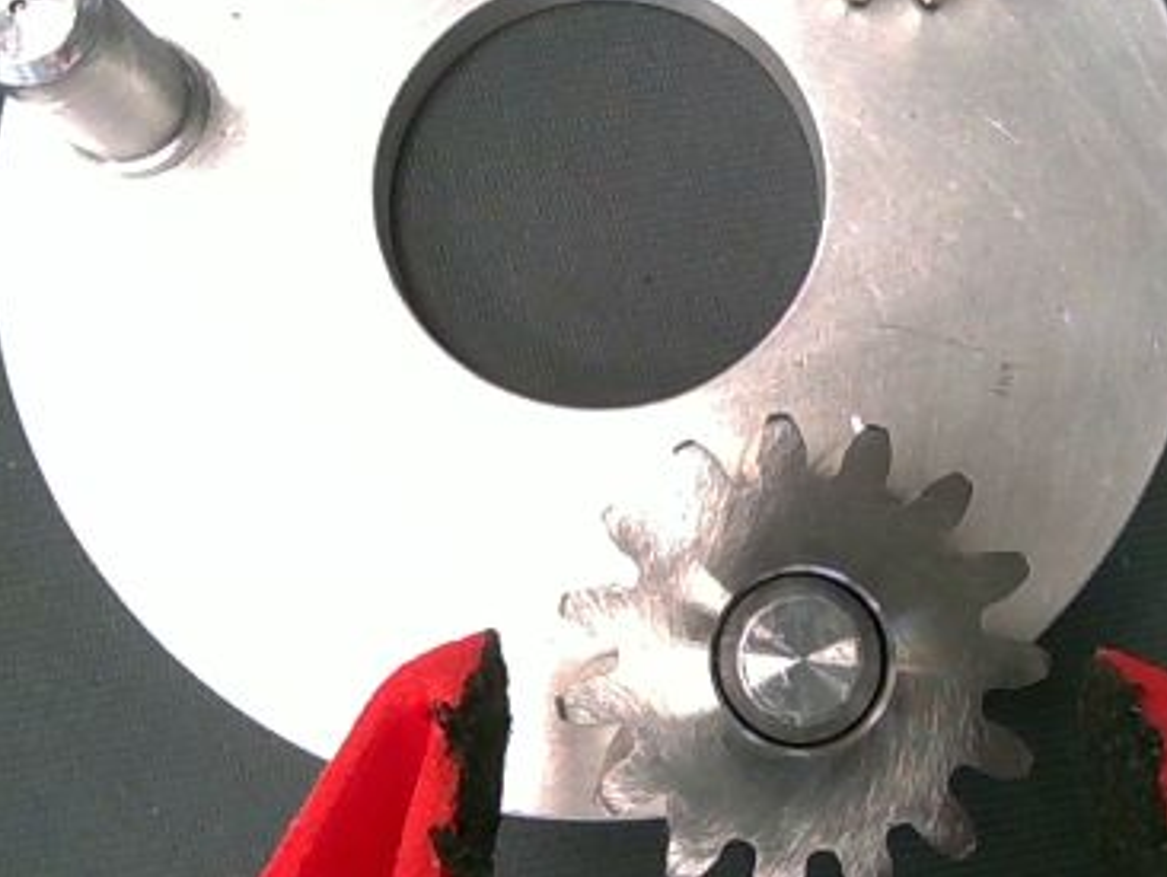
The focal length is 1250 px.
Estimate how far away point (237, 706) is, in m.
0.13
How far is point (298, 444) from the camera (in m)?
0.13
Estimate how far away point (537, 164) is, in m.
0.14
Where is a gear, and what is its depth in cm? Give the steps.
Location: (795, 674)
Endpoints: (664, 516), (974, 841)
Apparent size = sqrt((974 - 664)^2 + (841 - 516)^2) = 449 px
True size ≈ 3.6 cm
Distance from the camera = focal length * true size / apparent size = 1250 * 3.6 / 449 = 10.0 cm
